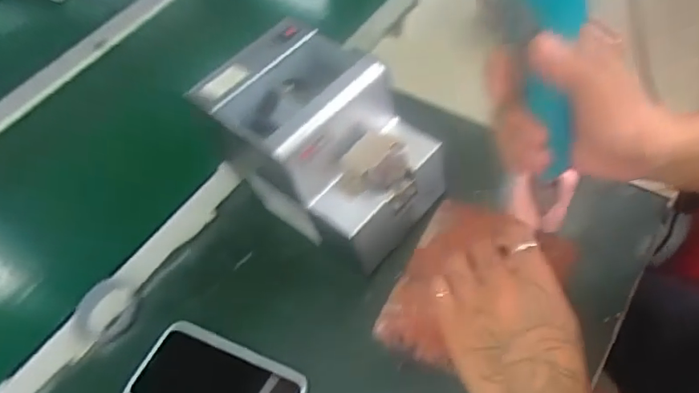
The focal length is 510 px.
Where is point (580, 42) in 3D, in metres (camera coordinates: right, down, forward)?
(0.130, -0.087, 0.270)

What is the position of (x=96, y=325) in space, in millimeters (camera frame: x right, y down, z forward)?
(-227, 120, 527)

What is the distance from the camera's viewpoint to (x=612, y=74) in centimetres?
27.7

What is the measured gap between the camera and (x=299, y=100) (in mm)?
485

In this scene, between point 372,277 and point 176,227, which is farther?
point 176,227

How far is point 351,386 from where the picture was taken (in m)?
0.431

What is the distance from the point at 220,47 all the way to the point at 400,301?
2.443 ft

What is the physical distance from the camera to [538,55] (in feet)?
0.874

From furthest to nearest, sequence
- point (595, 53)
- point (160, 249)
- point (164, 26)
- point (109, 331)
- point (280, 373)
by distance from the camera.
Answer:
point (164, 26), point (160, 249), point (109, 331), point (280, 373), point (595, 53)

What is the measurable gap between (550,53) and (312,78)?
0.264m

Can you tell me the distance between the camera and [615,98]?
0.283 metres

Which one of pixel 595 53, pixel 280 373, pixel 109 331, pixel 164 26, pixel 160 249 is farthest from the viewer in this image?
pixel 164 26

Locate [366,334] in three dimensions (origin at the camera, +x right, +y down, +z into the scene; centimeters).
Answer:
(1.8, 12.3, 45.9)

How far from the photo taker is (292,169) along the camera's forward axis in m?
0.426

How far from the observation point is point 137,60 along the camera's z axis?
0.965m

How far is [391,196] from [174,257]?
0.237m

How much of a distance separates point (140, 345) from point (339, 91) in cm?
28.3

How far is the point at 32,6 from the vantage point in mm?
987

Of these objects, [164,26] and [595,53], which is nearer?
[595,53]

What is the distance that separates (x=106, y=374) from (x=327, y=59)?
0.330 metres

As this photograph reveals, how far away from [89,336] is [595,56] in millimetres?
493

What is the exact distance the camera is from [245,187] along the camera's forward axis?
574 mm
